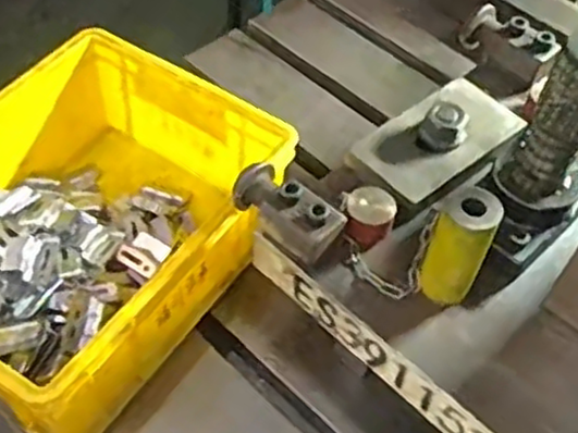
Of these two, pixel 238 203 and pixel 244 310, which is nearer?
pixel 238 203

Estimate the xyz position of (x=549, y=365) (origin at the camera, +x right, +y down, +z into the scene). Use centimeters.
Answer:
(19.4, 11.1, 57.0)

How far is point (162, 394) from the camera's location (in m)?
0.670

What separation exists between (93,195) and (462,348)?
1.353 feet

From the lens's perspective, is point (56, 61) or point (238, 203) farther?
point (56, 61)

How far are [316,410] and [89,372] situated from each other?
0.809 feet

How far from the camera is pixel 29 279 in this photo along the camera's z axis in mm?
650

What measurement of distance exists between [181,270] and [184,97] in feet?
0.715

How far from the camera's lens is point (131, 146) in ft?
2.734

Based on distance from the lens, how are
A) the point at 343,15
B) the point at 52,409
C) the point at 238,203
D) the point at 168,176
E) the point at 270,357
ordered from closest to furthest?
the point at 52,409
the point at 238,203
the point at 270,357
the point at 168,176
the point at 343,15

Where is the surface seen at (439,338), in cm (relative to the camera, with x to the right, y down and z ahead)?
(11.3, 9.2, 57.2)

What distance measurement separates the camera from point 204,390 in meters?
0.670

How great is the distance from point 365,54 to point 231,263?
376 millimetres

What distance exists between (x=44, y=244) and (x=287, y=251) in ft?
0.762

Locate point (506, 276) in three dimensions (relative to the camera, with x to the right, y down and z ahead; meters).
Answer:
(0.174, 0.049, 0.613)

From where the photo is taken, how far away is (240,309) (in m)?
0.765

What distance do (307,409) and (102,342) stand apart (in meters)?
0.240

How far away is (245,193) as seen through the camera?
0.623 meters

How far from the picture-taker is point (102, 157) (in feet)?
2.758

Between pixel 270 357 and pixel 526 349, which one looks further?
pixel 270 357

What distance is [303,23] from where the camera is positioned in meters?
0.988

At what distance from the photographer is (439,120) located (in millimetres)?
648

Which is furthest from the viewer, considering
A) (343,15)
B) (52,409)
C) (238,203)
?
(343,15)
